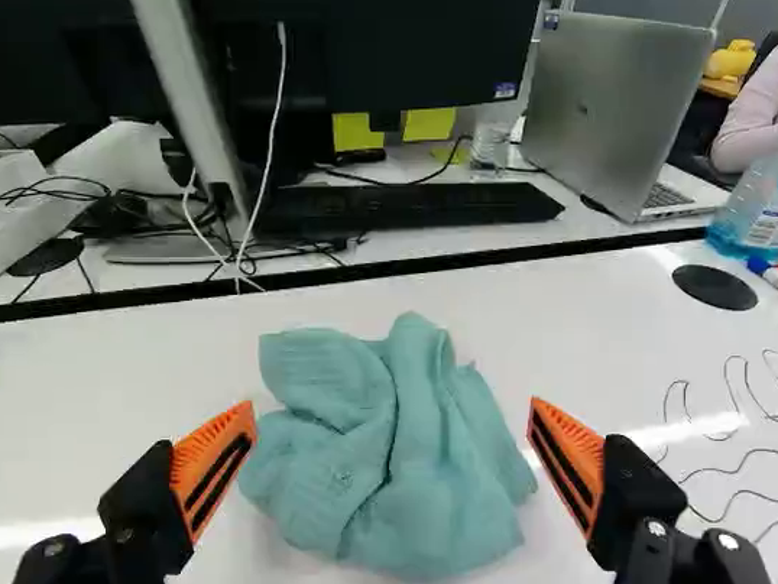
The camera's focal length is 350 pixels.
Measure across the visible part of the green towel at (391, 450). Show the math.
True span ≈ 19.7 cm
Edge pixels: (373, 569), (413, 313)
Span in the image = √((413 - 373)² + (569 - 313)²) = 259 px
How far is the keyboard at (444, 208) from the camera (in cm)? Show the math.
True span ≈ 42.5 cm
Edge pixels: (259, 212), (561, 206)
Span in the image = √((561 - 259)² + (212 - 206)²) = 302 px
Distance = focal length × true span / span in the image = 350 × 42.5 / 302 = 49.3 cm
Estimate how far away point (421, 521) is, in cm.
21.1
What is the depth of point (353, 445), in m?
0.236
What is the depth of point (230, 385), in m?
0.309
